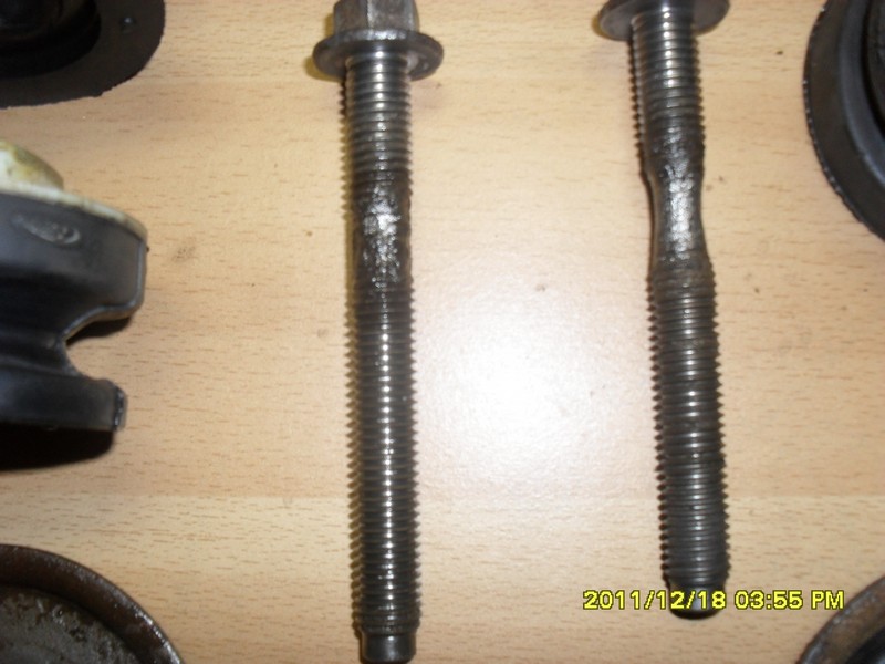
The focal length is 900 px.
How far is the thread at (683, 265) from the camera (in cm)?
16.3
